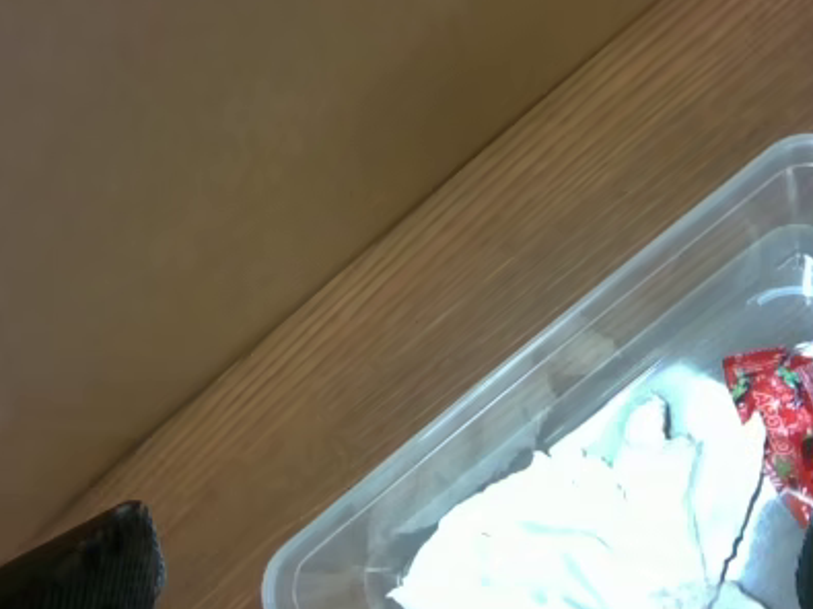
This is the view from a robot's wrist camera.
| required lateral move for the red wrapper | right |
| forward distance from the fingertips along the approach axis to the red wrapper | 19.3 centimeters |
